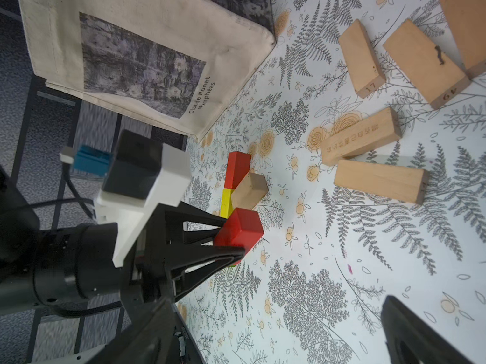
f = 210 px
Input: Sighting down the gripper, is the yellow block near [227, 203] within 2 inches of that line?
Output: no
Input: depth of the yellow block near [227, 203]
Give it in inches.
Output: 14.1 inches
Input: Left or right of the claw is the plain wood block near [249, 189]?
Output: left
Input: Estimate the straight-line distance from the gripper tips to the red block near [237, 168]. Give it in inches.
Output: 11.2 inches
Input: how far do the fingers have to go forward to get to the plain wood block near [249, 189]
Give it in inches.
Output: 8.4 inches
